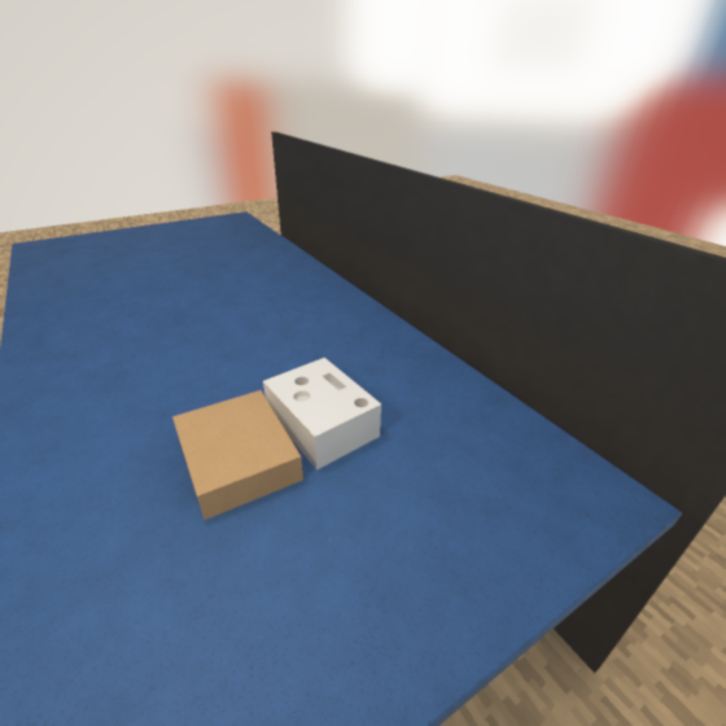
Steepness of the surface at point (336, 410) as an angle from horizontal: 0 degrees
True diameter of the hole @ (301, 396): 2.9 centimeters
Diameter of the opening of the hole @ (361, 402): 2.5 centimeters
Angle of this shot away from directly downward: 56 degrees
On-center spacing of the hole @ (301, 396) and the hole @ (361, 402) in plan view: 10.0 centimeters
